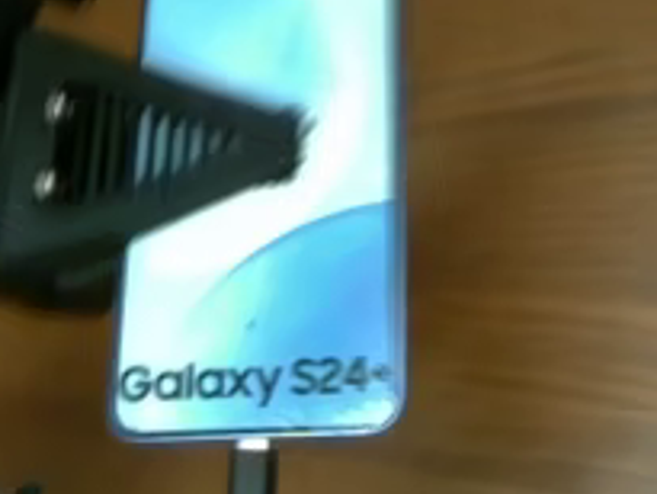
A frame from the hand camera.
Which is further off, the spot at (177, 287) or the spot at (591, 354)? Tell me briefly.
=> The spot at (591, 354), by depth.
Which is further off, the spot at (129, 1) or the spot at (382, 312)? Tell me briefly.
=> The spot at (129, 1), by depth.
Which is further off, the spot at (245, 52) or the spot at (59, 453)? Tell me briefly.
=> The spot at (59, 453), by depth.
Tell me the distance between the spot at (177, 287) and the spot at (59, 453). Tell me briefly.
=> Straight line: 30.5 cm.
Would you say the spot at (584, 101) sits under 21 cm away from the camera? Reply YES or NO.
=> NO
